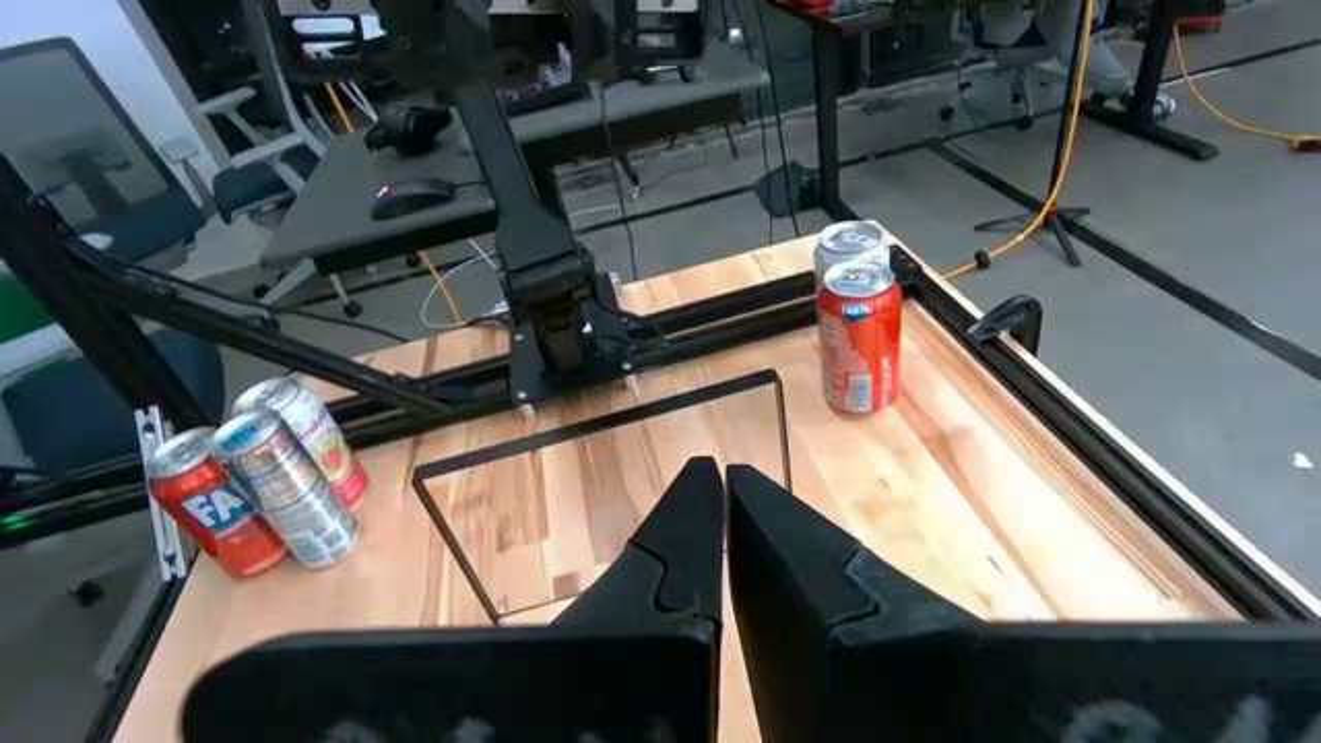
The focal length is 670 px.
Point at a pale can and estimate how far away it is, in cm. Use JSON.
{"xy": [259, 446], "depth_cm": 48.4}
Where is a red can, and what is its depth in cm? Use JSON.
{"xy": [859, 300], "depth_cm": 51.4}
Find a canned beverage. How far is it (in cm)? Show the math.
Position in the image: (199, 496)
Opposite edges: (167, 440), (252, 574)
Span in pixels = √((252 − 167)² + (574 − 440)²) = 159 px
True span ≈ 12.7 cm
Depth = focal length × true span / span in pixels = 670 × 12.7 / 159 = 53.5 cm
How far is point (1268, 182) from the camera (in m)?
2.373
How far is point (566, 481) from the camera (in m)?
0.583
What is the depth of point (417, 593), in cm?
51.3
